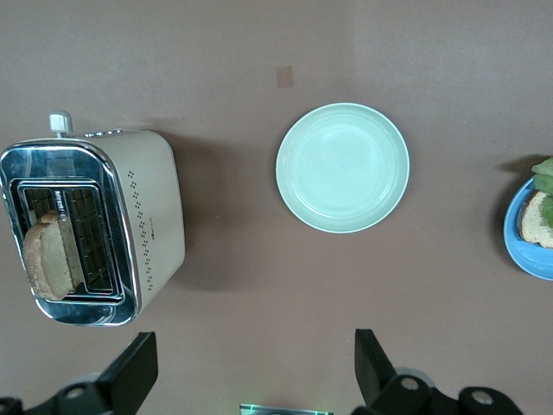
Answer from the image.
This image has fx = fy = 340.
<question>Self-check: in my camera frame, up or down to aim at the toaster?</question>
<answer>up</answer>
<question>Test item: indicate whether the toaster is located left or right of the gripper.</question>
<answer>left</answer>
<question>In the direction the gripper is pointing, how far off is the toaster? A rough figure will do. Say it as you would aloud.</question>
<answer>two hundred sixty-eight millimetres</answer>
